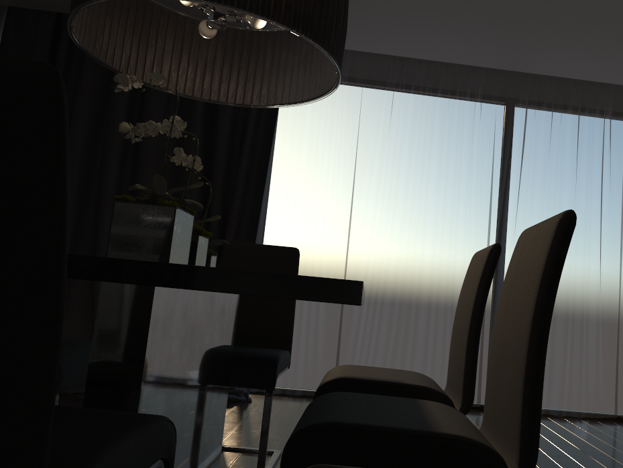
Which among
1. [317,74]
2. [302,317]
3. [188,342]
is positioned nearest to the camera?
[188,342]

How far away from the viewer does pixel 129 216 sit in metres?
1.44

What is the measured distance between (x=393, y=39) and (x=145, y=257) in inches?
118

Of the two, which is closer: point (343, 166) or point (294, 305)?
point (294, 305)

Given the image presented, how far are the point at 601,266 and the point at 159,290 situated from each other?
412 centimetres

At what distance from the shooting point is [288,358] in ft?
8.59

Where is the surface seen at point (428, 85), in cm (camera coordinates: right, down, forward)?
(94, -119, 464)

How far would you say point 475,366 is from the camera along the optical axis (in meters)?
1.83

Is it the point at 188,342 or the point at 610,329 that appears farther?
the point at 610,329

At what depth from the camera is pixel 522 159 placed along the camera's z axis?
178 inches

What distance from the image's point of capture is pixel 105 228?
4.20 metres

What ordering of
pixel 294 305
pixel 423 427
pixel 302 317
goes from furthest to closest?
pixel 302 317 → pixel 294 305 → pixel 423 427

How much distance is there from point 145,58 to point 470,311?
131cm

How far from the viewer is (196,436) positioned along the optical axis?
5.96 ft

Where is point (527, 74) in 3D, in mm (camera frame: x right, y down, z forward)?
(1757, -1297, 4645)

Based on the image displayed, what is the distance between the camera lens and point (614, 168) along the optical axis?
181 inches

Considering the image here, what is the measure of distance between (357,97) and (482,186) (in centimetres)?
121

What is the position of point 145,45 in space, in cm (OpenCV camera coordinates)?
(-49, -56, 181)

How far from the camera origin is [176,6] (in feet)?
5.01

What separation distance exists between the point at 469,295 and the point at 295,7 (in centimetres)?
108

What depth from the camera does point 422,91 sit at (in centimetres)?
467

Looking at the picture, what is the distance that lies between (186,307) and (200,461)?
0.59 metres
